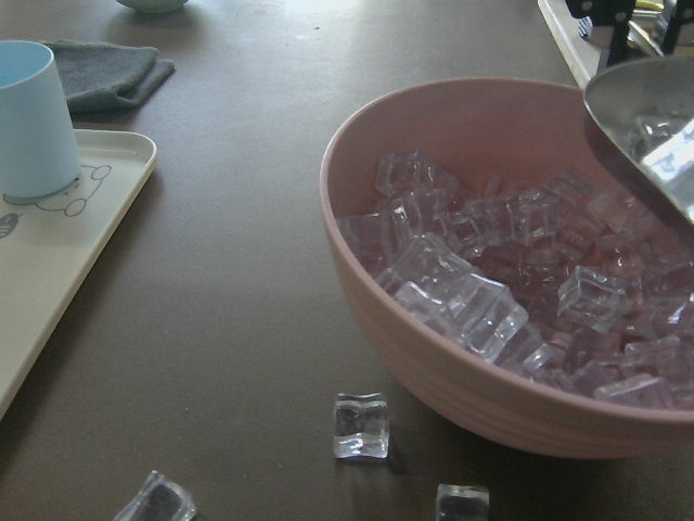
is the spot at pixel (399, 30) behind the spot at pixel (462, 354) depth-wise yes
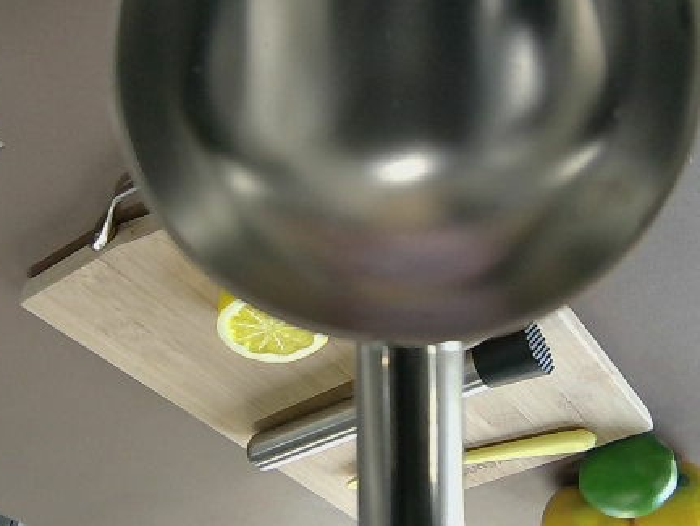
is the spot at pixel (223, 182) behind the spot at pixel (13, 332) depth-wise no
